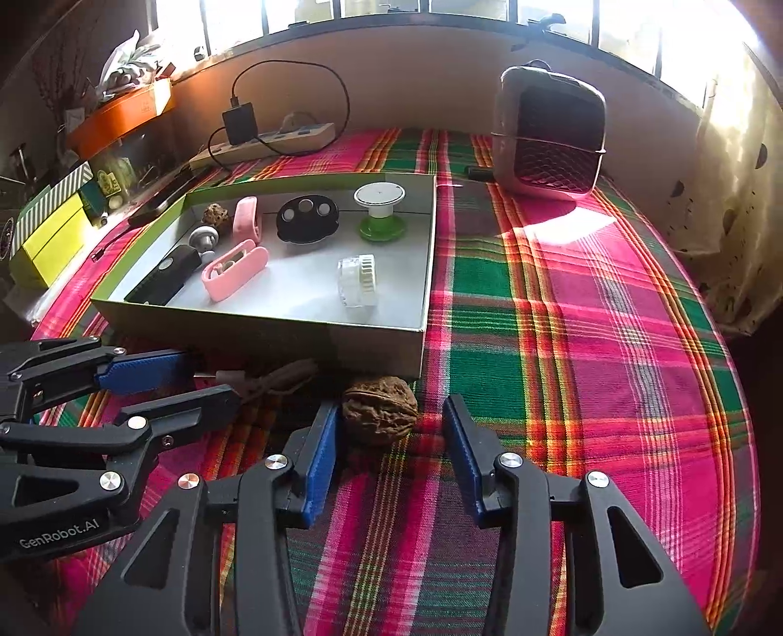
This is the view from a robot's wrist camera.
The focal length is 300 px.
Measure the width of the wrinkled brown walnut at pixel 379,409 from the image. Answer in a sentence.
Measured across, the wrinkled brown walnut at pixel 379,409 comes to 1.1 in.
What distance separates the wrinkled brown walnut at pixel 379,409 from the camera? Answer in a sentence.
The wrinkled brown walnut at pixel 379,409 lies at roughly 4.3 in from the camera.
